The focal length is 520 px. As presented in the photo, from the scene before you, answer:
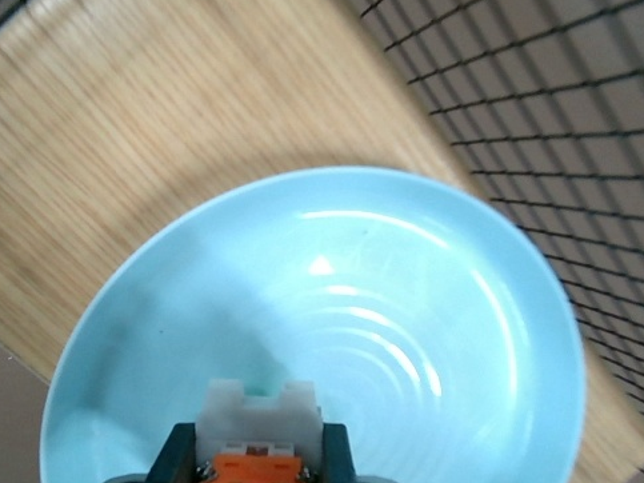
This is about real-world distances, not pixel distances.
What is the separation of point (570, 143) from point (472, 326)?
76 mm

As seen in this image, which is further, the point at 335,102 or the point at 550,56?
the point at 335,102

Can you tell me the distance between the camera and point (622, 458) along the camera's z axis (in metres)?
0.234

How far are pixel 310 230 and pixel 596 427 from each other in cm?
16.1

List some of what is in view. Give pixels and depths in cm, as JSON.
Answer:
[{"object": "red button", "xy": [254, 466], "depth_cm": 12.9}]

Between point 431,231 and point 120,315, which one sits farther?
point 431,231

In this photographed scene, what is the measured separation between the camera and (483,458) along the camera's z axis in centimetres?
20.0

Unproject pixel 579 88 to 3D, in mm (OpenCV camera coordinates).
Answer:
(57, -34, 121)

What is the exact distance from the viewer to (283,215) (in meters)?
0.161

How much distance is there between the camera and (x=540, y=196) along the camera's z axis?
16.9 cm

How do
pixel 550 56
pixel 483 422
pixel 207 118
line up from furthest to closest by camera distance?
pixel 483 422 → pixel 207 118 → pixel 550 56

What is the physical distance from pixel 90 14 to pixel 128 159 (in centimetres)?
4.2

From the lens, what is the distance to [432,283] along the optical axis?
18.2 cm

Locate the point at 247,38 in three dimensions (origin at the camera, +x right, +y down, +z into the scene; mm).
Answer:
(-23, -63, 162)

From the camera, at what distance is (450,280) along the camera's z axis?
7.18 inches

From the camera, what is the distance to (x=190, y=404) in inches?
6.63

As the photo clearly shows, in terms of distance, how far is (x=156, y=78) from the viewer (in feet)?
0.512

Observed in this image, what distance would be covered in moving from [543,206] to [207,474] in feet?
0.428
